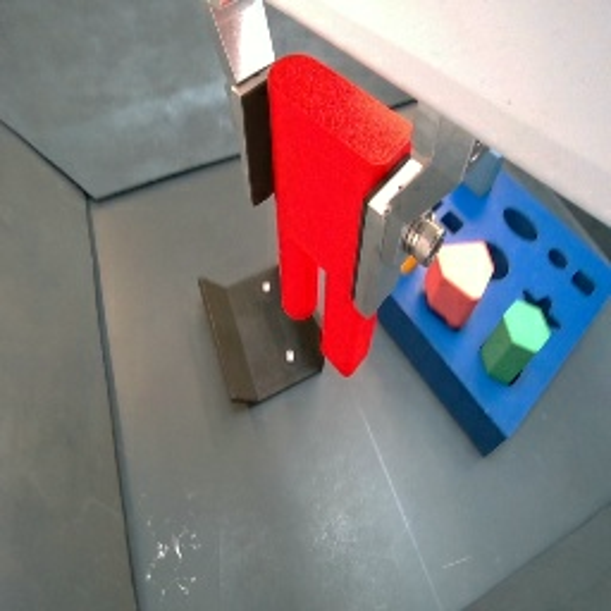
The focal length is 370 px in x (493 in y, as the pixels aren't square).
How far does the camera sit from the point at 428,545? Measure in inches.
approximately 13.9in
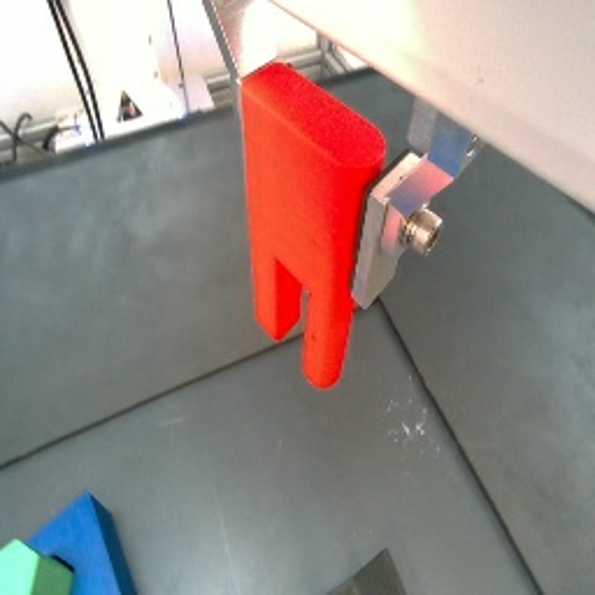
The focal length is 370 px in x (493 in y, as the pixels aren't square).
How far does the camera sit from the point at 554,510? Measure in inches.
approximately 12.5in
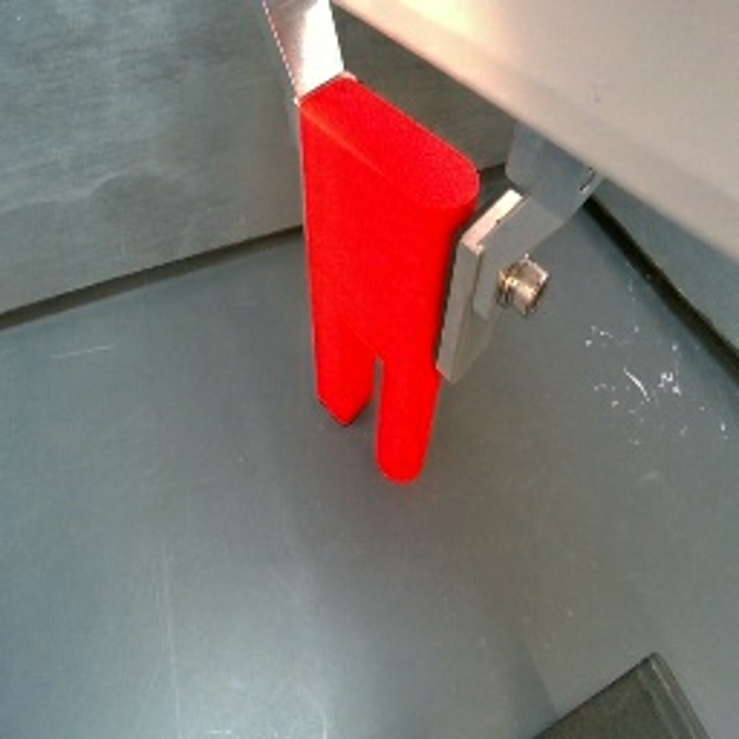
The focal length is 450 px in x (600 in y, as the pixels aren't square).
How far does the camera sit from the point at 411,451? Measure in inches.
approximately 6.5in
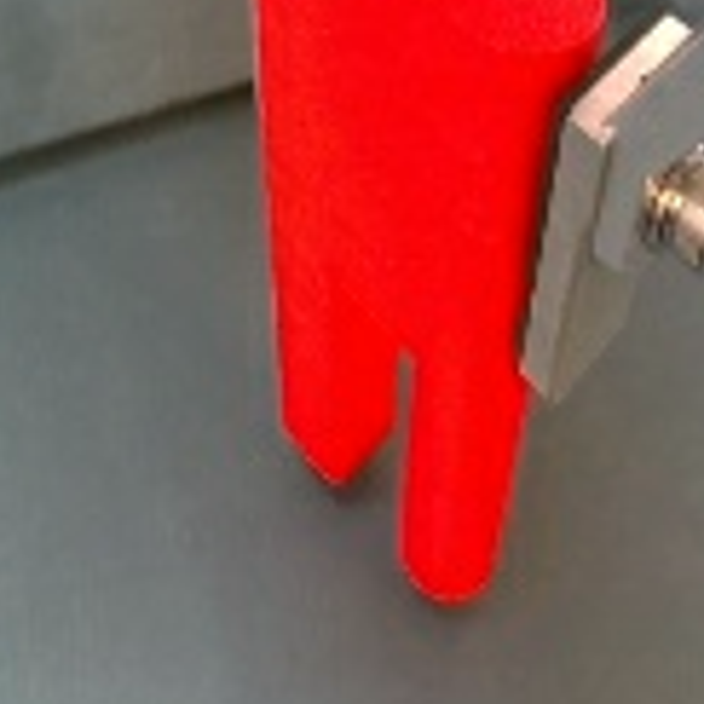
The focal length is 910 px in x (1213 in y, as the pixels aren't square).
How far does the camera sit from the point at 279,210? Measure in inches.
approximately 6.0in
